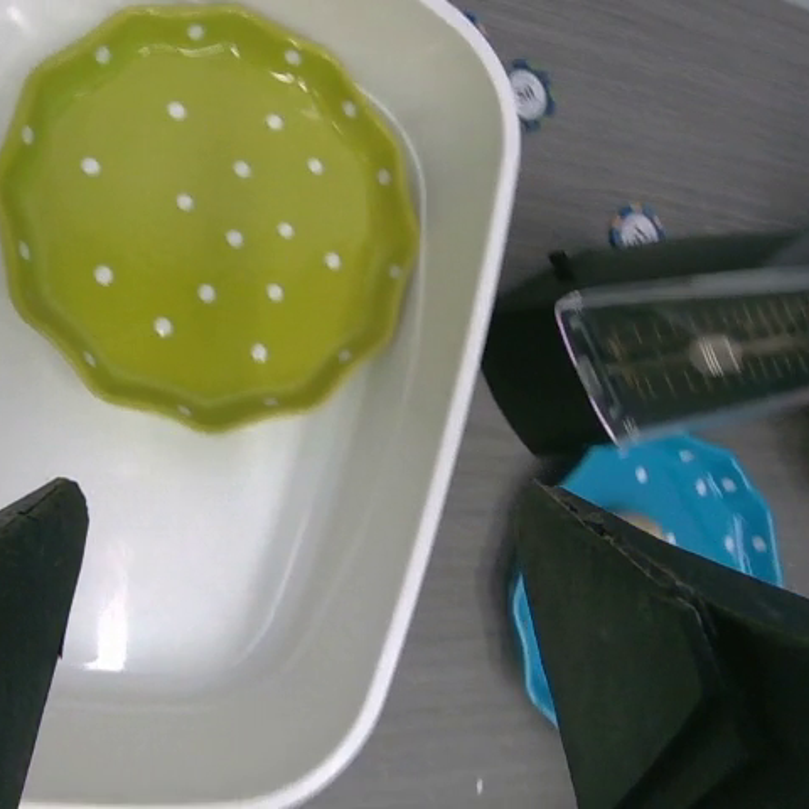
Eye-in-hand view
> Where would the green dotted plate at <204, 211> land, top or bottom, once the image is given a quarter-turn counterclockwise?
Bottom
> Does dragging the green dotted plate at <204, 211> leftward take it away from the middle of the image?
Yes
